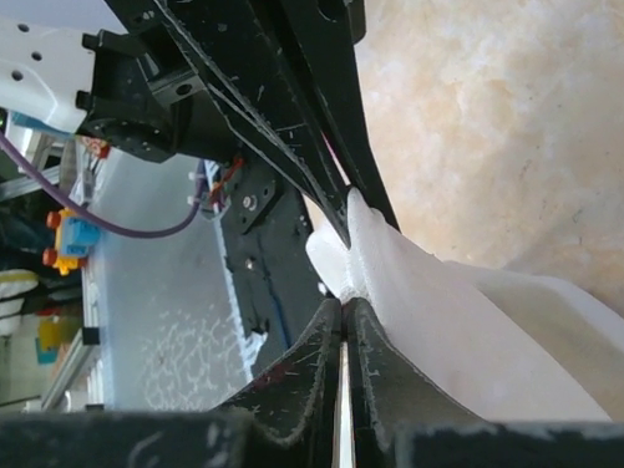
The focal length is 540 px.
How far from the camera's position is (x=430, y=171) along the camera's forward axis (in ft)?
1.064

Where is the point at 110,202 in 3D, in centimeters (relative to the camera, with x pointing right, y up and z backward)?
(-31.7, 5.0, -88.5)

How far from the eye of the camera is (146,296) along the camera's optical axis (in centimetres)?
69.4

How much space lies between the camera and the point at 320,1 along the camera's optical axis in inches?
5.29

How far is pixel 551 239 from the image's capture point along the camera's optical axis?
0.251 meters

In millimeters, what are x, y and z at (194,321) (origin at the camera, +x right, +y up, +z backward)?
(-118, -90, -564)

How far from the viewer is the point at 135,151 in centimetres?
45.8

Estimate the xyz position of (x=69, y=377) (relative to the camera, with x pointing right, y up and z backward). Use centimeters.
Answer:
(-37.8, -22.6, -87.7)

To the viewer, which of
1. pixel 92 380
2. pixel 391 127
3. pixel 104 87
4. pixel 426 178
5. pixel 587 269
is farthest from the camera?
pixel 92 380

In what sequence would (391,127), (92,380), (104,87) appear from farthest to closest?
(92,380), (104,87), (391,127)

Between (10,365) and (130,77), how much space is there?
197.90 inches

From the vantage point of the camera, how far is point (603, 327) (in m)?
0.219

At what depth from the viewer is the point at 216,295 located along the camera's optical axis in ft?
1.747

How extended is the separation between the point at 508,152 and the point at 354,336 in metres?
0.201

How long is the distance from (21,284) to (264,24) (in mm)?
2982

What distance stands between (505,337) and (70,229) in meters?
0.886

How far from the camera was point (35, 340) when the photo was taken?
401.5 centimetres

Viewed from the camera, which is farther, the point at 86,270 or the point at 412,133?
the point at 86,270

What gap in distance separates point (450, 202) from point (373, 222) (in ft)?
0.538

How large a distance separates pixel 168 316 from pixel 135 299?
12.5 cm

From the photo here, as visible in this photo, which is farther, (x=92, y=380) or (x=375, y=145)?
(x=92, y=380)

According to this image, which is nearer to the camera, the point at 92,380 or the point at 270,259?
the point at 270,259

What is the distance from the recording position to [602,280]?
22.8 cm
